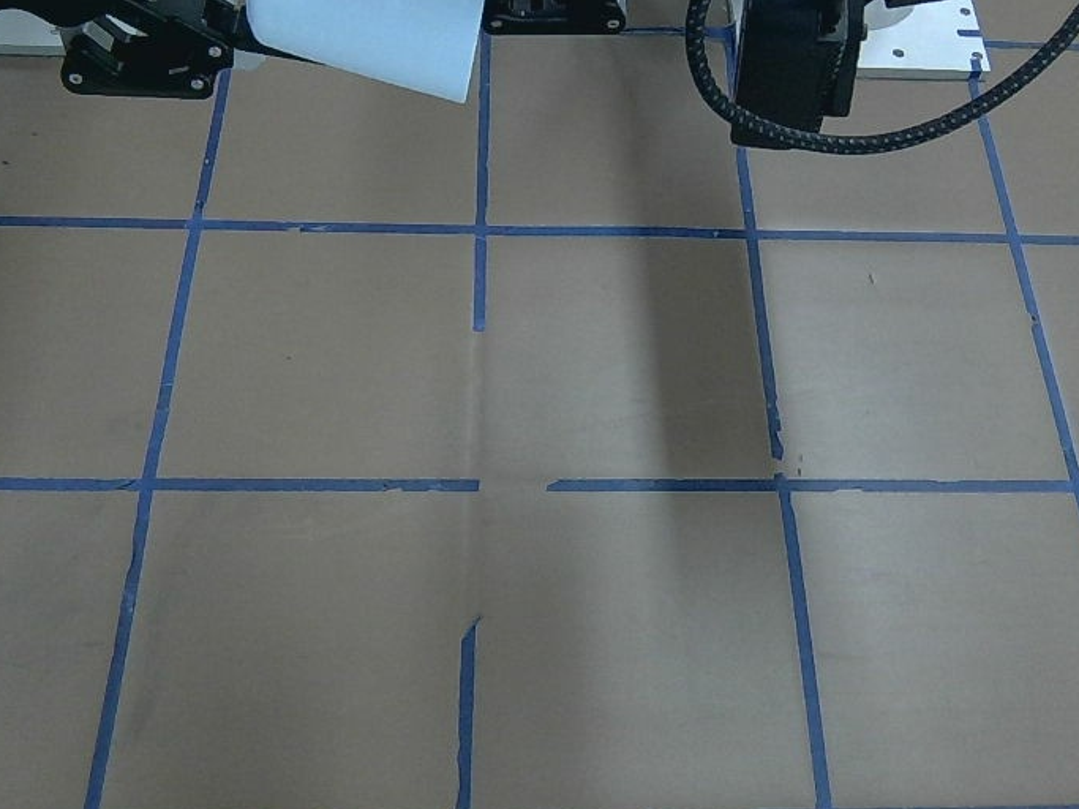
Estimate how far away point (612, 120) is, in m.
1.038
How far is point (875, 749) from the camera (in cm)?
76.8
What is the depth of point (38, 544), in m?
0.812
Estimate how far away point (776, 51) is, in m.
0.340
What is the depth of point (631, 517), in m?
0.842
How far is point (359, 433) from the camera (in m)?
0.868
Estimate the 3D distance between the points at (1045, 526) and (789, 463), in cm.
20.4
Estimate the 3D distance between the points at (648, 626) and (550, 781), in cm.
12.7
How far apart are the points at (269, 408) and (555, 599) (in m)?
0.273
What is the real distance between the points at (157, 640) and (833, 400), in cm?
54.9
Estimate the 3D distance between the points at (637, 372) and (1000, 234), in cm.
36.4
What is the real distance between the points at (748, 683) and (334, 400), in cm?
38.4
